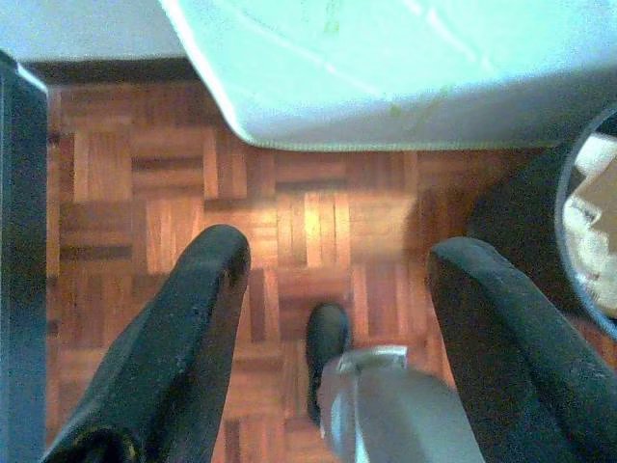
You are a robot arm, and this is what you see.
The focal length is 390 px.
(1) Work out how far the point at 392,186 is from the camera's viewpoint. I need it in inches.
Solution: 27.1 in.
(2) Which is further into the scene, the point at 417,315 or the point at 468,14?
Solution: The point at 417,315.
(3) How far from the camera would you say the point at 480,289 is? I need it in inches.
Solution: 3.0 in.
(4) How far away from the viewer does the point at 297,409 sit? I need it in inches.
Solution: 26.0 in.
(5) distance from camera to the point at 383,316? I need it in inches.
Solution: 26.6 in.
